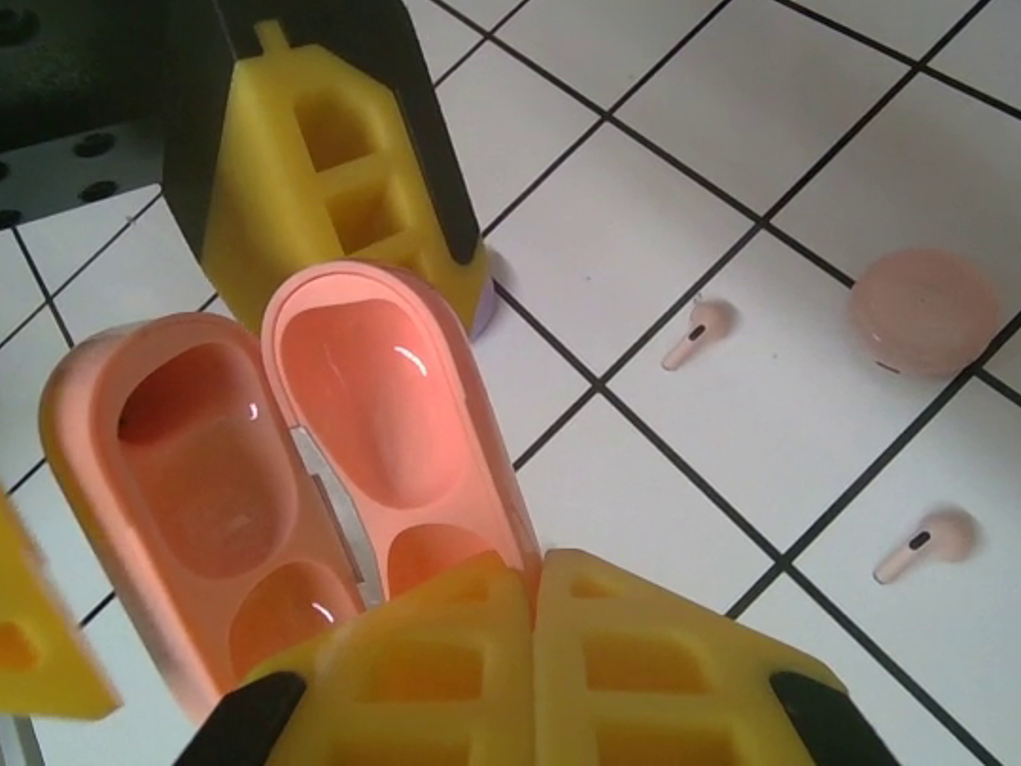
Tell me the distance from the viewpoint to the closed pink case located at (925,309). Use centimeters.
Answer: 27 centimeters
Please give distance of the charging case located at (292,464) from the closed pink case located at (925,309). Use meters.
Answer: 0.25 meters
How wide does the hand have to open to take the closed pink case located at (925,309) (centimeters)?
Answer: 5 centimeters
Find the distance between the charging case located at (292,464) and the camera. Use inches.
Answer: 4 inches
